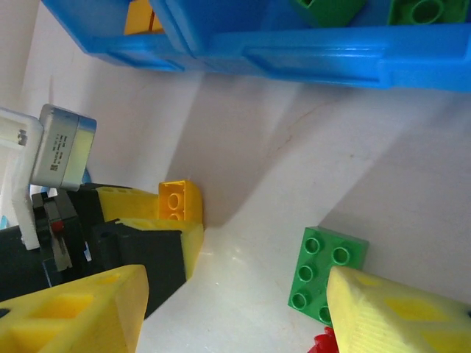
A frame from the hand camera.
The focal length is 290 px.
A cursor meant for the green brick seen at <402, 10> was placed on the red lego seen at <324, 342> by mistake. Which direction, as seen in this photo, corrects it: left or right?
(1) left
(2) right
-> (2) right
Suppose the green brick seen at <402, 10> and the red lego seen at <324, 342> switched positions. On which side of the red lego seen at <324, 342> would the green brick seen at <402, 10> then be, right or left?
(1) right
(2) left
-> (2) left
If the gripper ignored the item closer to the image's top edge, which of the green lego seen at <326, 248> or the red lego seen at <324, 342> would it pick?
(1) the green lego
(2) the red lego
-> (2) the red lego
To centre the green lego seen at <326, 248>, which direction would be productive to pan, left or right?
(1) left
(2) right
-> (2) right
